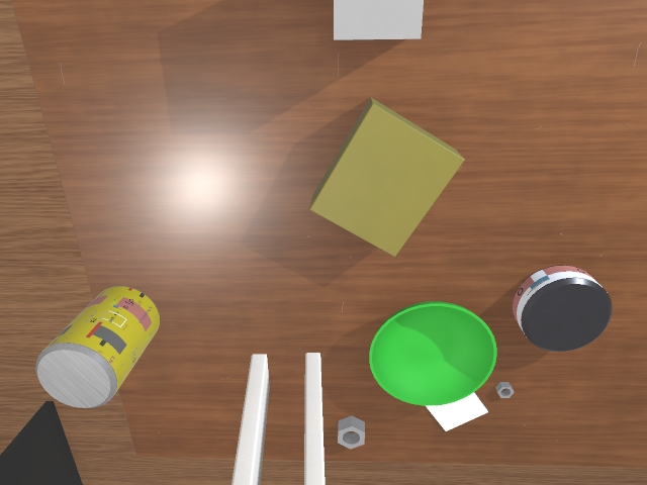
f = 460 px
If the end effector should aim straight at the nut at (506, 392), what in-plane move is needed?
Answer: 23.0 centimeters to the right and 28.5 centimeters down in the end effector's frame.
Give the two-axis move, ignoring depth, that centers the gripper on the tile at (458, 411).
Answer: 17.9 centimeters to the right and 31.8 centimeters down.
Are my finger tips less than 60 centimeters off from the can at (561, 308)?
Answer: Yes
What side-to-side motion aligns the claw with the nut at (348, 437)?
Answer: It comes to 5.1 centimeters to the right.
